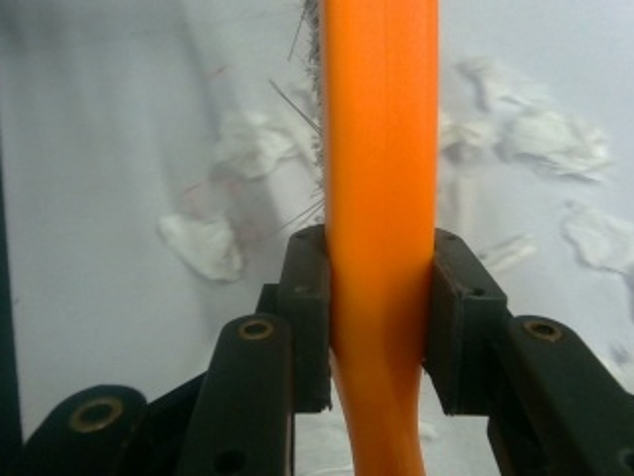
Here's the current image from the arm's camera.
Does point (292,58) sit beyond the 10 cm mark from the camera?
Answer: Yes
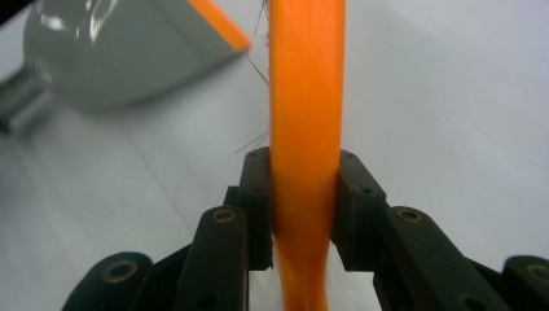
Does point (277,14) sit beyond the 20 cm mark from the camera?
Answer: No
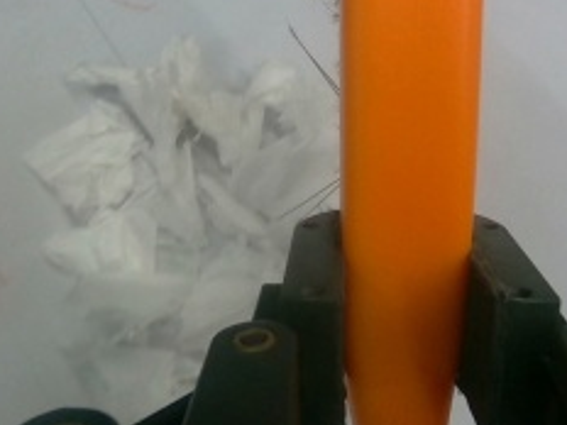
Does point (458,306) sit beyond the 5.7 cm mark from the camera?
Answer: Yes
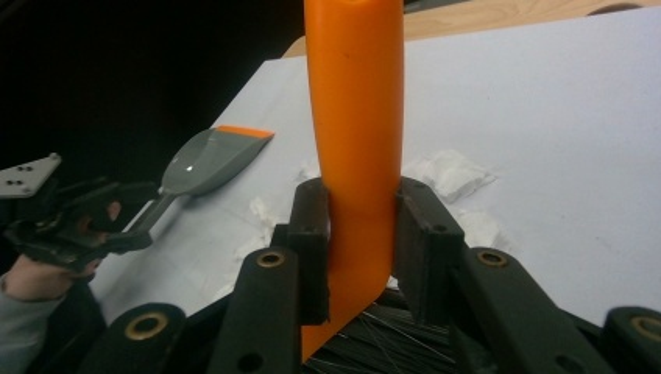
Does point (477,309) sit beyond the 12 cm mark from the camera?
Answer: No
